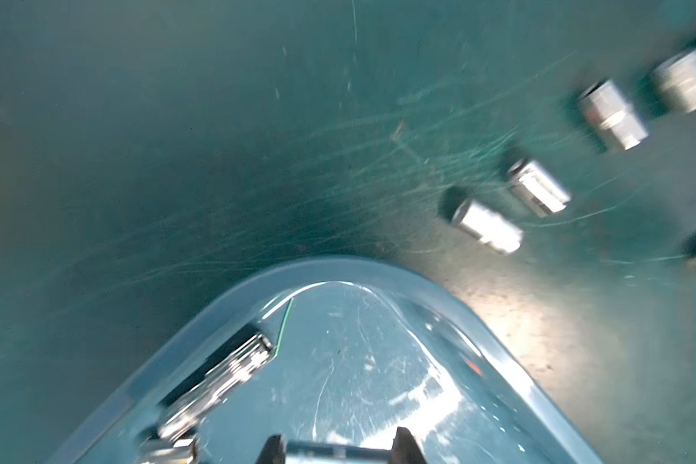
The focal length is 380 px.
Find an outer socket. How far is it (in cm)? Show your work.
Location: (612, 117)
Edge pixels: (590, 88), (634, 146)
Span in pixels = sqrt((634 - 590)^2 + (146 - 88)^2) = 73 px
Real span ≈ 2.7 cm
Distance = focal length * real span / span in pixels = 380 * 2.7 / 73 = 14.1 cm
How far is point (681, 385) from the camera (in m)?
0.167
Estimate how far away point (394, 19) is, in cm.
14.9
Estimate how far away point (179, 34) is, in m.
0.148
